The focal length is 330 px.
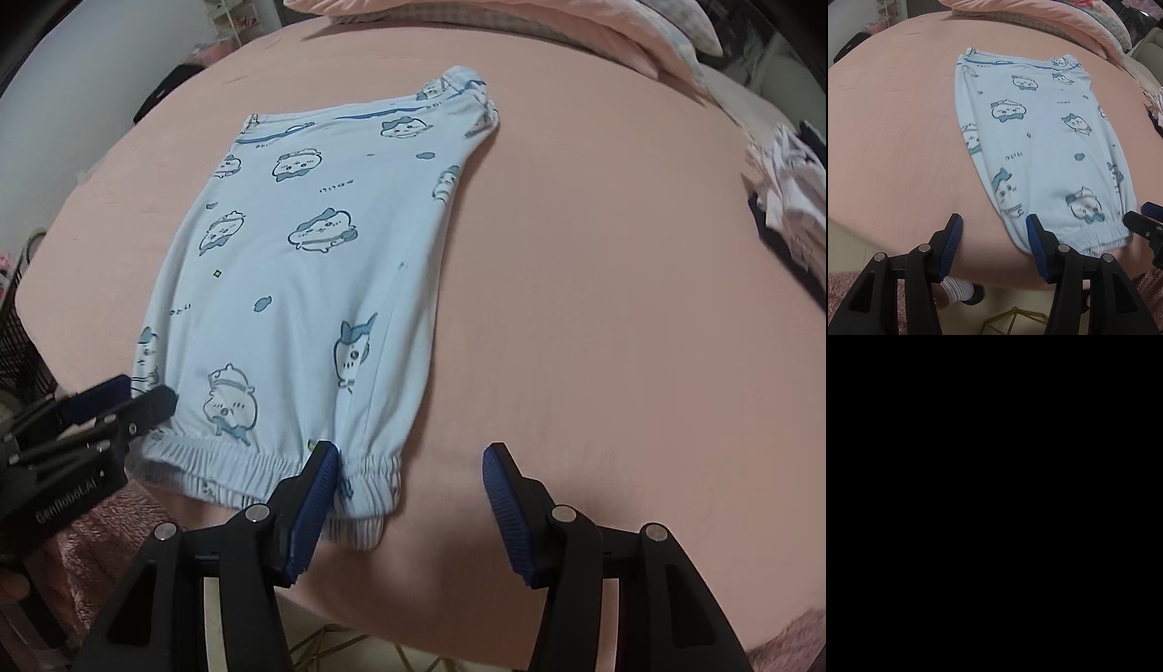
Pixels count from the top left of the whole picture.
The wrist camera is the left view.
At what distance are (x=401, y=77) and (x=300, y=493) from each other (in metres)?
0.462

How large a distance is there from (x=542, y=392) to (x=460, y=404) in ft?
0.141

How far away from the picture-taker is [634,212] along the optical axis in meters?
0.203

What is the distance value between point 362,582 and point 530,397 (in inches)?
4.84

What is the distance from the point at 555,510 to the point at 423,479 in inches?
3.12

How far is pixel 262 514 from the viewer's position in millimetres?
71

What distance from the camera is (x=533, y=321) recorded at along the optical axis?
171mm

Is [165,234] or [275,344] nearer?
[275,344]

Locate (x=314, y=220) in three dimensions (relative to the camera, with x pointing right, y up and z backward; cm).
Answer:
(-5.9, 7.1, -18.5)

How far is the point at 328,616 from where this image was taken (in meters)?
0.115

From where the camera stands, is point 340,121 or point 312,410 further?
point 340,121

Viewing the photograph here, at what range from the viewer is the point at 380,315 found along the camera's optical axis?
150 mm

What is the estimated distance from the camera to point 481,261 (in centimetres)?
19.1

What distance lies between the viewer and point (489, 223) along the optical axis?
0.669ft

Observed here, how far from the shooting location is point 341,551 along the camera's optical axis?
13.0 cm

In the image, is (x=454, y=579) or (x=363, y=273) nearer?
(x=454, y=579)

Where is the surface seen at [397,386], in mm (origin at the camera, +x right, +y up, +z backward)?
(-7, -21, -138)
